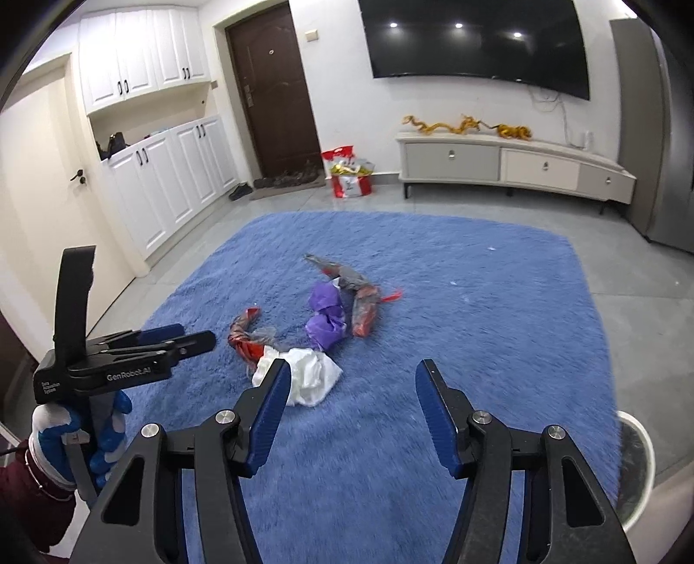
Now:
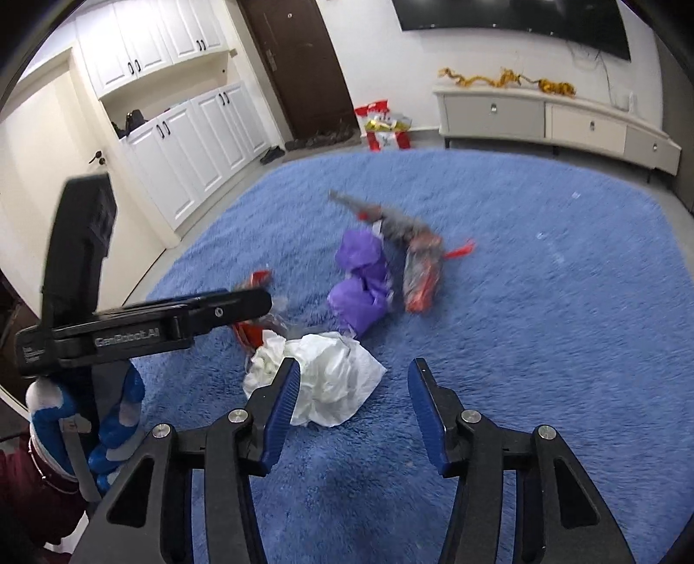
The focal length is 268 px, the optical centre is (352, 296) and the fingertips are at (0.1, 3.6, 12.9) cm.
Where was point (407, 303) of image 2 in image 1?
[354, 331]
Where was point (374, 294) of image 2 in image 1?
[334, 325]
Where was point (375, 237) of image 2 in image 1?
[335, 287]
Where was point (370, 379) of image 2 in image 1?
[332, 376]
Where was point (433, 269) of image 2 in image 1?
[371, 309]
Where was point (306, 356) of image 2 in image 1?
[292, 360]
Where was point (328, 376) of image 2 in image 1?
[306, 372]
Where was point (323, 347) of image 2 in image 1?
[303, 355]
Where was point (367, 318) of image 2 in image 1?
[329, 340]
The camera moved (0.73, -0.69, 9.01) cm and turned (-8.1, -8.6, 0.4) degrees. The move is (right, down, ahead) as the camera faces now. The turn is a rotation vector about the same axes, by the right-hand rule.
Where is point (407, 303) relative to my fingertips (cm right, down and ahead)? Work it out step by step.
Match in image 1: (354, 331)
Lens distortion: too large to triangulate
Depth by eye ~ 14.5 cm
Right of the camera = (x - centre x) * depth / focal length = (407 - 352) * 14.5 / 268 = 3.0 cm
Down from the camera = (y - centre y) * depth / focal length = (303 - 296) * 14.5 / 268 = 0.4 cm
Offset = (right, down, depth) - fingertips = (3.0, 0.4, 14.5) - (0.1, 3.6, 12.9) = (2.9, -3.2, 1.6) cm
Is that point where the fingertips would close? no
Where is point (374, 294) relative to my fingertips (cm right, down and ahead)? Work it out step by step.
Match in image 1: (334, 325)
Lens distortion: small
Without the rotation = (334, 325) rotated by (8.1, 8.6, -0.4) degrees = (374, 287)
Shift in y = 287 - 294 = -7 px, too small to triangulate
Depth by eye ~ 15.6 cm
Right of the camera = (x - centre x) * depth / focal length = (374 - 352) * 15.6 / 268 = 1.3 cm
Down from the camera = (y - centre y) * depth / focal length = (294 - 296) * 15.6 / 268 = -0.1 cm
Offset = (right, down, depth) - fingertips = (1.3, -0.1, 15.6) - (0.1, 3.6, 12.9) = (1.2, -3.7, 2.7) cm
Is that point where the fingertips would close? no
